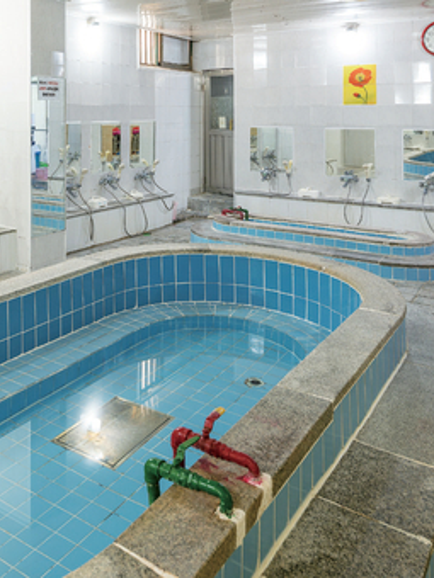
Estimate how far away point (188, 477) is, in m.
1.63
